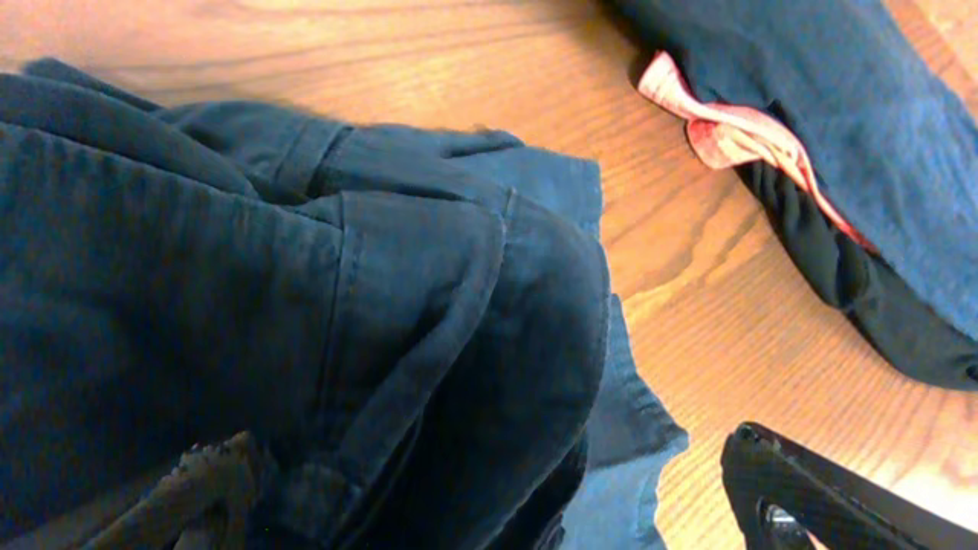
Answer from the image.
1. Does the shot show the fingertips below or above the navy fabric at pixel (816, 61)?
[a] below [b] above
a
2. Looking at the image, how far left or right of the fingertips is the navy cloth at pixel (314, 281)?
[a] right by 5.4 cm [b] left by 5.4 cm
b
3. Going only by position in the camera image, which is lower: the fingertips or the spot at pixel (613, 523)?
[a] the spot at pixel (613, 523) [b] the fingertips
a
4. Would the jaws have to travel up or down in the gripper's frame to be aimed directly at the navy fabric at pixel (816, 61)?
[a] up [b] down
a
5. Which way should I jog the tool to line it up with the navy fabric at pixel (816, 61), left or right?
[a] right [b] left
a
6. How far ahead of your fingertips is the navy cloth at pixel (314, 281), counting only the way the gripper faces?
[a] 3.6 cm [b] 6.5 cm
b
